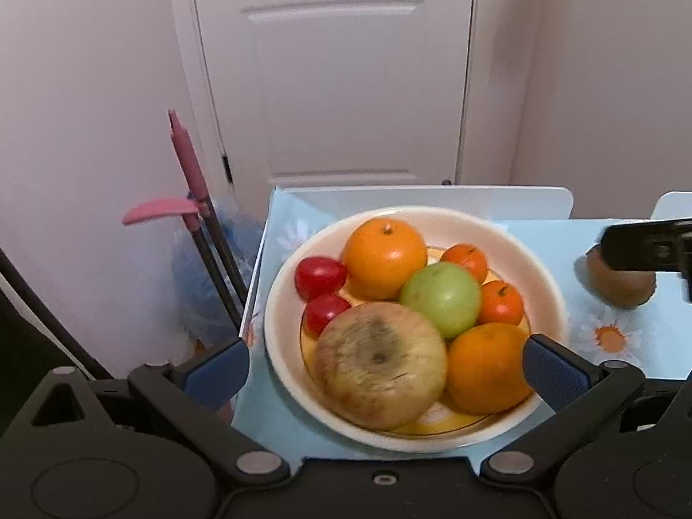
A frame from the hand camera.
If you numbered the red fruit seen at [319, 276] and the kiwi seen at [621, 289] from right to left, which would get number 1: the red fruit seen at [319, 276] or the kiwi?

the kiwi

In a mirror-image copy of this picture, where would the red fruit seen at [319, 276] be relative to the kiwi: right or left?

right

